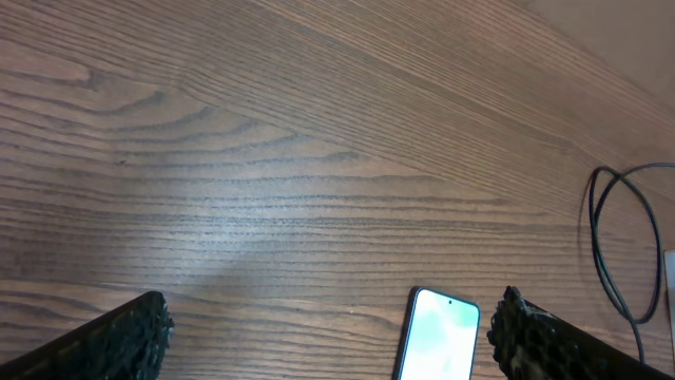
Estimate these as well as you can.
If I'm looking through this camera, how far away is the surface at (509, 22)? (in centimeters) Approx. 40.5 cm
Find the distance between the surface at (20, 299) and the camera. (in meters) Approx. 0.173 m
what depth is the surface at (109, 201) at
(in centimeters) Approx. 19.7 cm
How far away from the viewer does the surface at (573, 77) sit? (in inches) Approx. 17.9 in
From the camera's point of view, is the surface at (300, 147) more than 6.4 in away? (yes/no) Yes
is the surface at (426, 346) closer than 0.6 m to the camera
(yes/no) Yes
